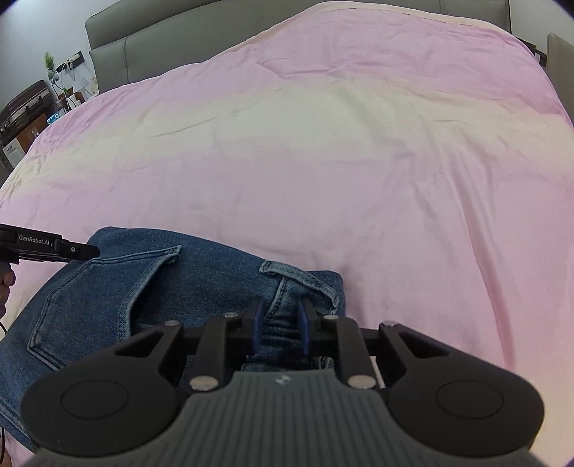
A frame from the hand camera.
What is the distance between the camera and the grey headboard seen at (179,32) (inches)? 30.6 inches
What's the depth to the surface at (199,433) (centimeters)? 3.9 centimeters
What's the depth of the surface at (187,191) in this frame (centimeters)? 30.4 centimeters
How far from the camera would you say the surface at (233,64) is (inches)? 23.0 inches
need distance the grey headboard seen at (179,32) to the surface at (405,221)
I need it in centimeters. 114.5 centimeters
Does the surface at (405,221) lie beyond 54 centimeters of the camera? no
